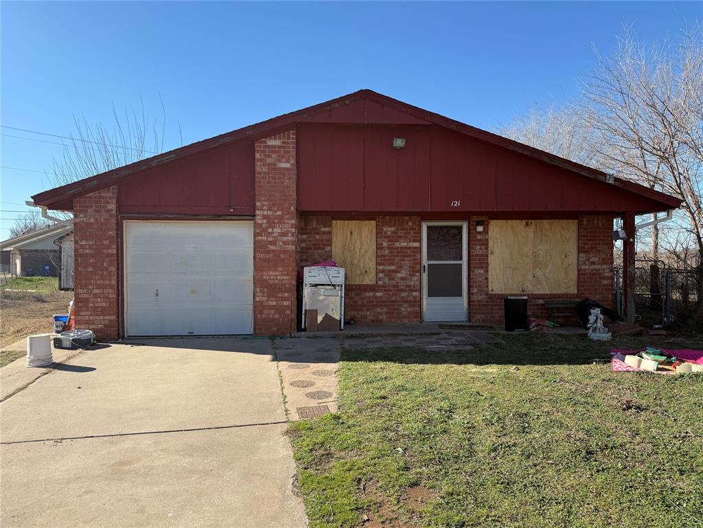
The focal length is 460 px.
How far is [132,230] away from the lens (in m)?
9.40

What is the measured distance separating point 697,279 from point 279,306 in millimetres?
9493

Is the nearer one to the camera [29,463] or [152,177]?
[29,463]

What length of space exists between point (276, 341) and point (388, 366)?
2967mm

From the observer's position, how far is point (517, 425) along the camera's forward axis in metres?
4.29

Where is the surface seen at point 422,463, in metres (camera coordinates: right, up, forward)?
(0.55, -1.54, 3.55)

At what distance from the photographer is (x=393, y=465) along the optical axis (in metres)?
3.53

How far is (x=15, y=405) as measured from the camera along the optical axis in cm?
519

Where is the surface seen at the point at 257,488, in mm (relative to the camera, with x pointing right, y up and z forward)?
(-677, -1619, 3314)

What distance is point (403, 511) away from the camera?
2936 millimetres

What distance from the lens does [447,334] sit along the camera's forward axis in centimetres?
933

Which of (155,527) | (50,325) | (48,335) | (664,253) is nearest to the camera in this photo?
(155,527)

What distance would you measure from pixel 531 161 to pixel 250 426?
8.16 m

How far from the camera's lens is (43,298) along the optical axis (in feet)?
60.8

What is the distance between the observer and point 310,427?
4391 mm

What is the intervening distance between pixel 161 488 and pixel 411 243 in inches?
322

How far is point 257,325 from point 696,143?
11404 millimetres

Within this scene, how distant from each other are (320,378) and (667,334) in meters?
7.45

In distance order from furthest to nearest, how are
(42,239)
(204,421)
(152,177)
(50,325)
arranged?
(42,239), (50,325), (152,177), (204,421)

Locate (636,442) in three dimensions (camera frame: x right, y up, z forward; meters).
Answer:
(2.40, -1.50, 3.88)

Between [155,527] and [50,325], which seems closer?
[155,527]

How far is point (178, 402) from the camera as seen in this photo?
5.35 metres

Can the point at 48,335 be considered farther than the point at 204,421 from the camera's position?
Yes
